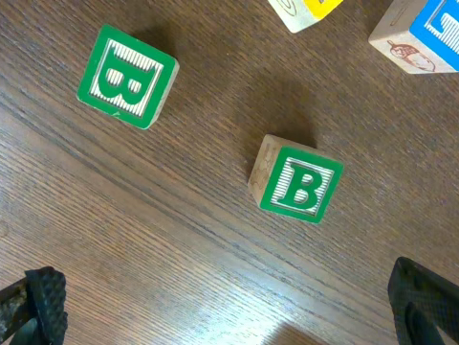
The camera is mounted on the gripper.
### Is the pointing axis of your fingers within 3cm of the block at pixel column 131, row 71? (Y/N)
N

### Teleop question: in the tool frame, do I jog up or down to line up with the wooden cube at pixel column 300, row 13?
Up

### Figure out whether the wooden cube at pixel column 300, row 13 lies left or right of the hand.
Right

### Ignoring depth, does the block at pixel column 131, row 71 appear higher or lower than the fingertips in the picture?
Higher

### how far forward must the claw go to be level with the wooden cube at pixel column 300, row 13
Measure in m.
0.07m

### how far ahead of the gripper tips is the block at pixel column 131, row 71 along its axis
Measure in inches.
2in

